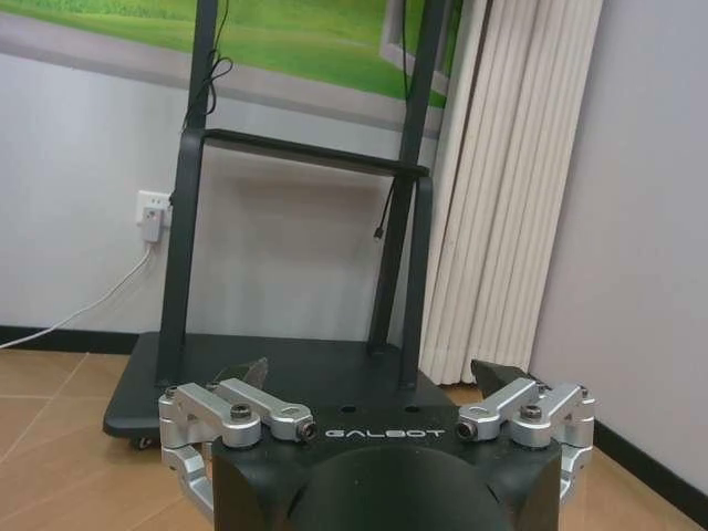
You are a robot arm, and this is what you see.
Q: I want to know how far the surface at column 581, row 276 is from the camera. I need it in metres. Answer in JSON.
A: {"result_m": 1.155}
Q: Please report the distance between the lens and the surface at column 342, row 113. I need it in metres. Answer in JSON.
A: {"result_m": 1.153}
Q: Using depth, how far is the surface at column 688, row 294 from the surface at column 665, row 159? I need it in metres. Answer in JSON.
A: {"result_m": 0.308}
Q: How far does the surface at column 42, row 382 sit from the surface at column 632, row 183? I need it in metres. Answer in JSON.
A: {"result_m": 1.442}
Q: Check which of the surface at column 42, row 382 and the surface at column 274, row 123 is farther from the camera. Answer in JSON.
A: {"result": "surface at column 274, row 123"}
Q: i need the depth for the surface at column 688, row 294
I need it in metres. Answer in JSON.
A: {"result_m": 0.888}
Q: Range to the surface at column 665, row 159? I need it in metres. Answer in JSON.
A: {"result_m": 0.960}
